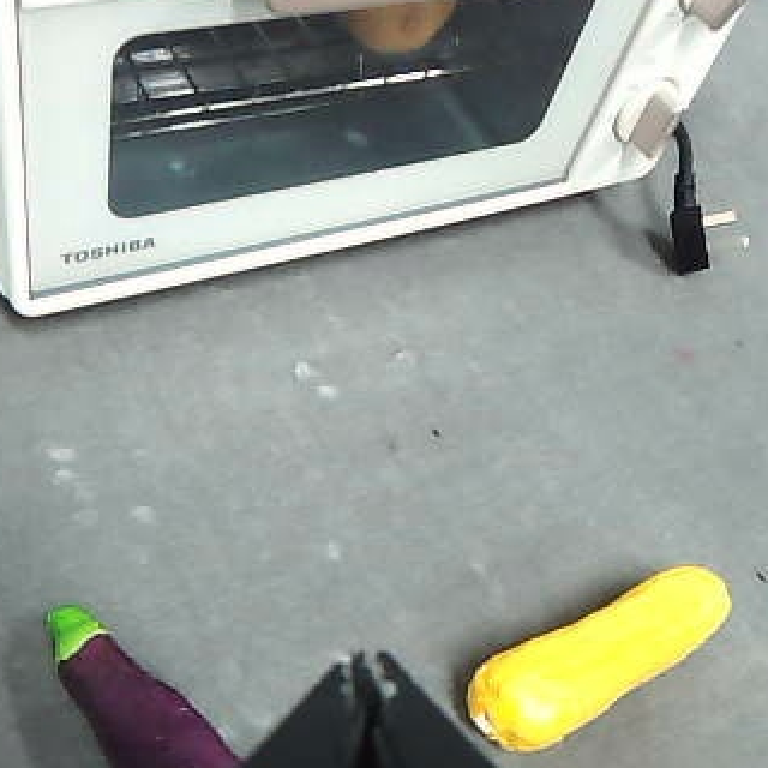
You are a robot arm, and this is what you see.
**how far sideways is the potato at (404, 25) from the tool tip
Tell me briefly.**
For the potato at (404, 25): 0.014 m right.

**From the jaws, how far left or right is the corn cob at (601, 656)? Tell me briefly.**
Just about 0.091 m right.

**Say how far the tool tip is from the eggplant at (145, 721). Tell me briefly.**
Distance is 0.272 m.

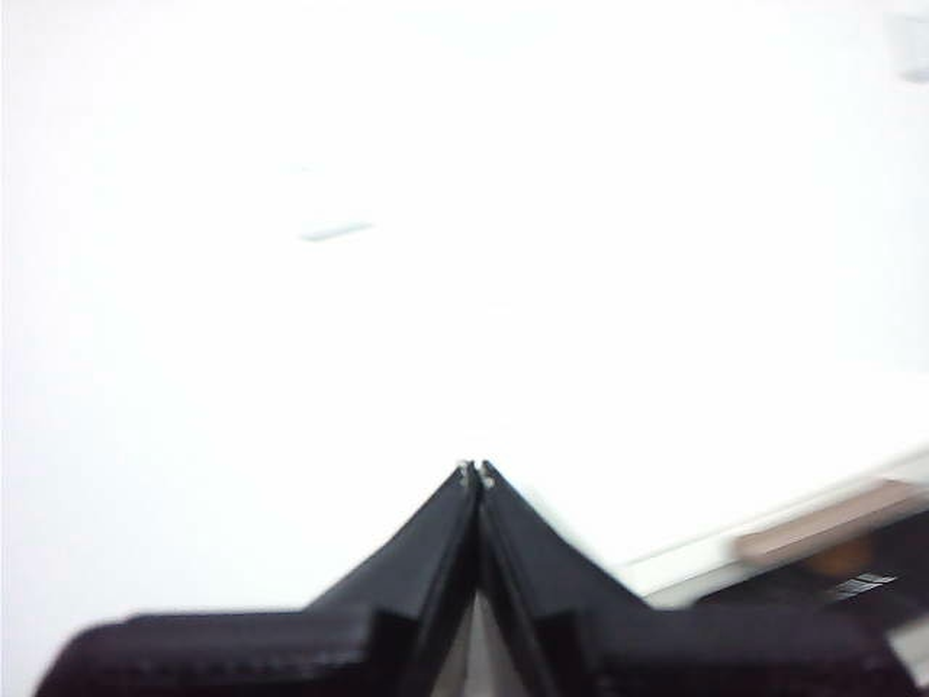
**how far sideways is the oven at (828, 530) from the tool tip
Tell me briefly.**
For the oven at (828, 530): 0.232 m right.

